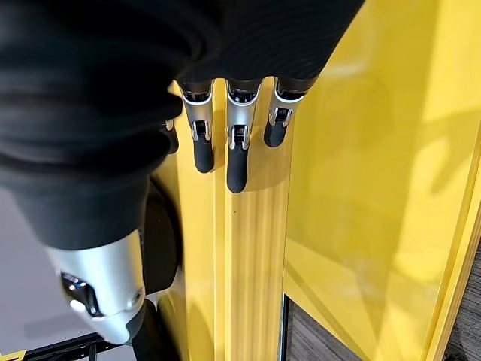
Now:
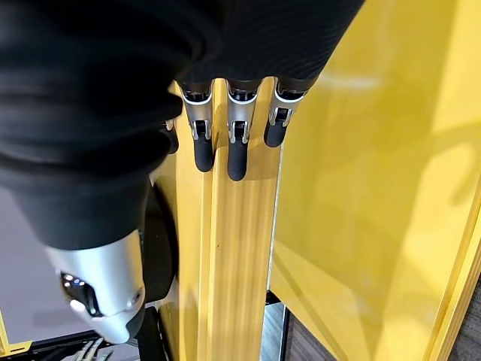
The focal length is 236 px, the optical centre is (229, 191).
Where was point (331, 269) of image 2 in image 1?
[331, 254]
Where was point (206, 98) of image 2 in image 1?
on the gripper
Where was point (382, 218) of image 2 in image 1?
[380, 199]
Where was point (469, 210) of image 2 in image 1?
[466, 183]
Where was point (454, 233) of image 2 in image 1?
[452, 207]
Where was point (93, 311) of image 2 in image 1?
on the gripper
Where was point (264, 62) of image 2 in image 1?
on the gripper
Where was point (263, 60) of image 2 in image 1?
on the gripper
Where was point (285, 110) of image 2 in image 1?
on the gripper
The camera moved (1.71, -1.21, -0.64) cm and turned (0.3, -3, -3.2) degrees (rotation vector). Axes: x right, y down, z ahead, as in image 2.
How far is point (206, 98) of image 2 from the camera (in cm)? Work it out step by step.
In image 1: it moves with the camera, so can't triangulate
Depth ≈ 10.4 cm
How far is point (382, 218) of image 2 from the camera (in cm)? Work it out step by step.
In image 1: (380, 199)
Lens distortion: small
Corrected for the turn = (380, 199) rotated by (-0.3, 3, 3.2) degrees = (397, 210)
Disparity in x = 397 - 382 = 15 px
Pixels from centre = 397 - 229 = 168 px
Depth = (focal length × move right - pixels from centre × move ahead) / disparity = (236 × 1.71 - 168 × (-0.64)) / 15 = (403.56 - (-107.52)) / 15 = 511.08 / 15 = 34.1 cm
